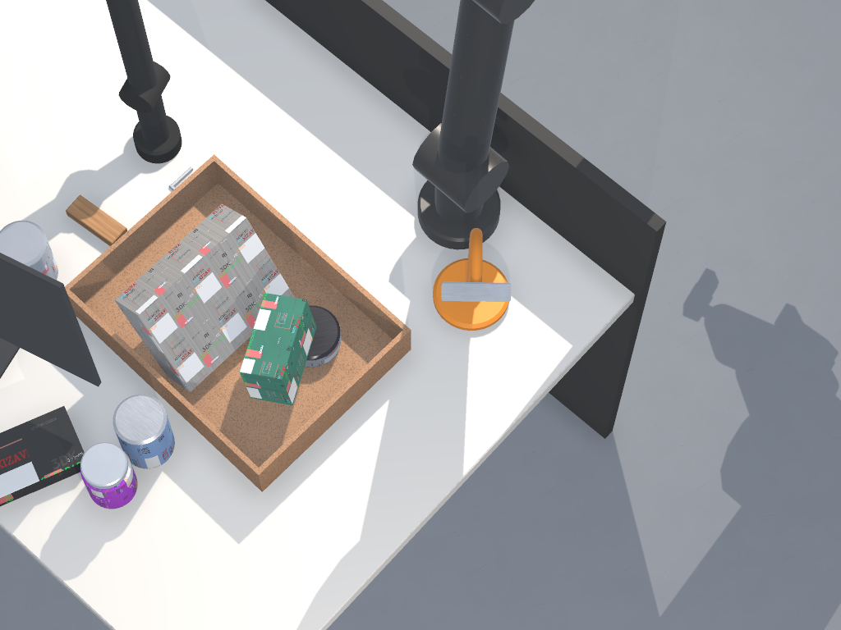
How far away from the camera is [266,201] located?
9.904ft

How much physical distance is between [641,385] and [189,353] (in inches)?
40.07

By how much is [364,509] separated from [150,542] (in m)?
0.300

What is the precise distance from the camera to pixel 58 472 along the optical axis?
2902 mm

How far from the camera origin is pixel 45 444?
2917 millimetres

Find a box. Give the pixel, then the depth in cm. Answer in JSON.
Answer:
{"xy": [203, 297], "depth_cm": 290.0}

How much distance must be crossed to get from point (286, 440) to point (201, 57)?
64.1 cm

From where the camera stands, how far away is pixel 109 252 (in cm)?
298.7

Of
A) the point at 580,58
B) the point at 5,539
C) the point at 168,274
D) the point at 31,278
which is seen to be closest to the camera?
the point at 31,278

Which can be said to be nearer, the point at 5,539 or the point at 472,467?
the point at 472,467

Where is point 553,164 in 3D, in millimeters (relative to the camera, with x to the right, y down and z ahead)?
(186, -210, 2911)

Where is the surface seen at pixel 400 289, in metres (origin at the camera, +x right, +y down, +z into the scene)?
(-0.029, -0.037, 3.047)

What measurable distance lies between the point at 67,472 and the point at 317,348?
391 millimetres

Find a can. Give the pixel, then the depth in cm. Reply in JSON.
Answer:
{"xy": [144, 431], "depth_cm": 284.4}

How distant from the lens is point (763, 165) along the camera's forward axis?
381.4cm

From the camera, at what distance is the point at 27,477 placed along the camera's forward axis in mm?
2898

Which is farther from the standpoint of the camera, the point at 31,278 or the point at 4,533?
the point at 4,533

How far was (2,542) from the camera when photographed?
139.07 inches

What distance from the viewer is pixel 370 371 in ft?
9.610
